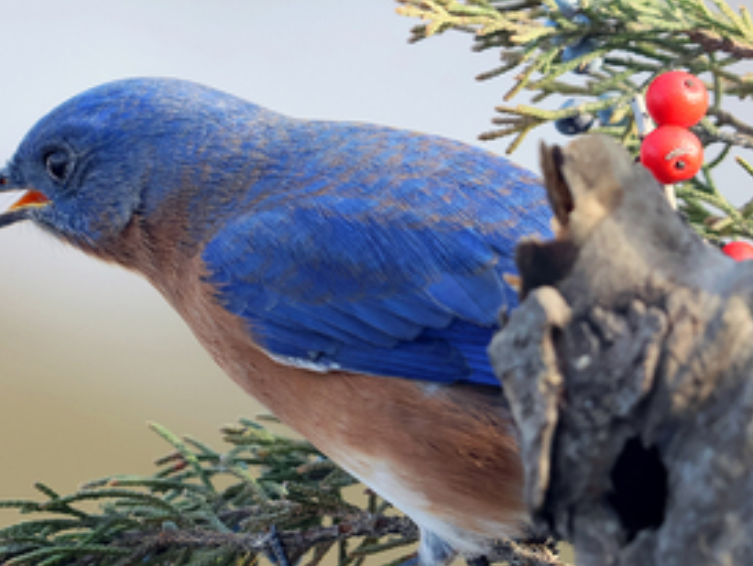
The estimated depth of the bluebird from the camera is 32.6 cm.
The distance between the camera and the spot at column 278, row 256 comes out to 32.9 cm.
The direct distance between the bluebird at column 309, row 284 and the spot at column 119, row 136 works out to 5.7 cm.
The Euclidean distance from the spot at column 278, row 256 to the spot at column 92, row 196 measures 5.0 cm.
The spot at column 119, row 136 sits 36.1 cm from the camera.
